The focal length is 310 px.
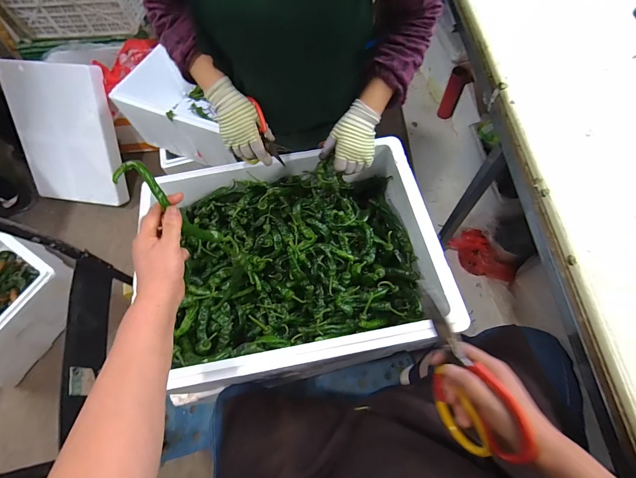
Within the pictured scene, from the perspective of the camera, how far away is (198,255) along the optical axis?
0.695 metres

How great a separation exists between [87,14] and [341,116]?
158.3cm

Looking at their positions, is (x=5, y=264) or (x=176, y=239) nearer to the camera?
(x=176, y=239)

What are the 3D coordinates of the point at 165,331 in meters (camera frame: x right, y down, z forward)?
(-0.180, 0.109, 0.371)

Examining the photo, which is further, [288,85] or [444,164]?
[444,164]

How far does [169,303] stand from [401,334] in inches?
13.88

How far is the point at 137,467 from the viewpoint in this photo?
0.287 meters

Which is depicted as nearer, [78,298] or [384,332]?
[384,332]

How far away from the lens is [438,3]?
0.511m

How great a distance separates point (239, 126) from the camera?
0.581m

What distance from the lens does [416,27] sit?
0.526 metres

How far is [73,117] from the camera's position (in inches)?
51.90

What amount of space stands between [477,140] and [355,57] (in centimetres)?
75.4

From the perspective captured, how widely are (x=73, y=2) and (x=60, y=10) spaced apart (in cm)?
8.7

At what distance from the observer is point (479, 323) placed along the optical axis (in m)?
1.057

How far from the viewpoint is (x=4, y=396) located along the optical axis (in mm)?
1169

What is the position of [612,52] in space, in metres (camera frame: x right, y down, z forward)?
(0.710, -0.450, 0.745)

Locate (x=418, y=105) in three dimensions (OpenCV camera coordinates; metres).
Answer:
(0.508, -0.675, 1.565)

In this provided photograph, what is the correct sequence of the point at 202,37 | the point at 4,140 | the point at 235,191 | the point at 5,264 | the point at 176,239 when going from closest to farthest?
1. the point at 176,239
2. the point at 202,37
3. the point at 235,191
4. the point at 5,264
5. the point at 4,140

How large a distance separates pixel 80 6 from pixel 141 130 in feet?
2.401

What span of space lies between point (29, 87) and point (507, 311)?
205.6 cm

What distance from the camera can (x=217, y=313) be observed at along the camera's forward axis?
2.164 feet

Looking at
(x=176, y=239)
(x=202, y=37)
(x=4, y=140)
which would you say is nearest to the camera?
(x=176, y=239)
